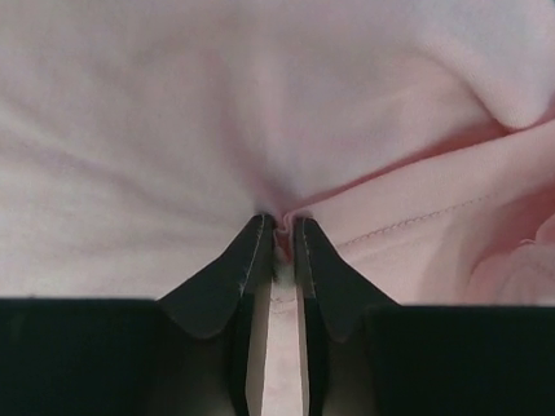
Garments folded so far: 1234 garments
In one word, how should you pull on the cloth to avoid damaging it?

Gently

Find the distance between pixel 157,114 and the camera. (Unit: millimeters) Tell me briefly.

Pixel 157,114 lies at roughly 133 millimetres from the camera.

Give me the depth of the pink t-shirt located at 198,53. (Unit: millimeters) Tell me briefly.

The camera is separated from the pink t-shirt located at 198,53 by 125 millimetres.

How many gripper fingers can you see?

Two fingers

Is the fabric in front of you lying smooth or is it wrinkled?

The fabric is wrinkled, with several folds and creases.

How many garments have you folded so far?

1234 garments

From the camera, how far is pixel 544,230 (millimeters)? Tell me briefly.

Looking through the camera, pixel 544,230 is about 134 millimetres away.

